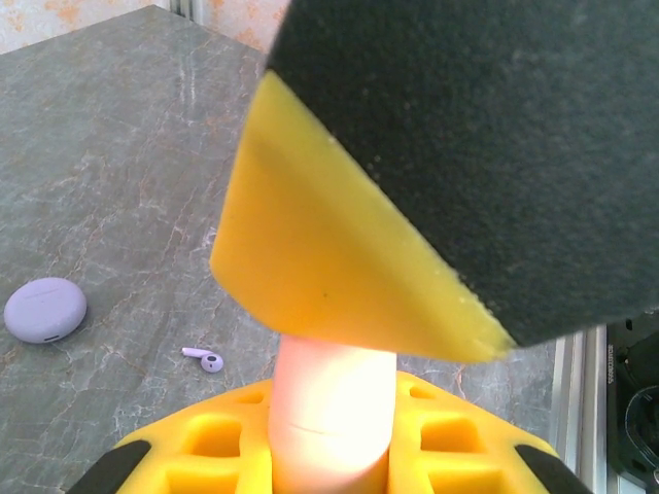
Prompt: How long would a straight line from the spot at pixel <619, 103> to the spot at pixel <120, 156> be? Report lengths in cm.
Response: 46.2 cm

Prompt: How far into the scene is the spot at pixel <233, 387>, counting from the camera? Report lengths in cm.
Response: 29.3 cm

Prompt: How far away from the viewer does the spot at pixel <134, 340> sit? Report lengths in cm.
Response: 30.0 cm

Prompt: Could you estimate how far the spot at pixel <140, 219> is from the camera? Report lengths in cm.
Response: 37.2 cm

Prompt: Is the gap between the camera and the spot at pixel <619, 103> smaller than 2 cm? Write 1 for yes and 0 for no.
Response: 0

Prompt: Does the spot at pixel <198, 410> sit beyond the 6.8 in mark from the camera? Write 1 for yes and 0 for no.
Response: 0

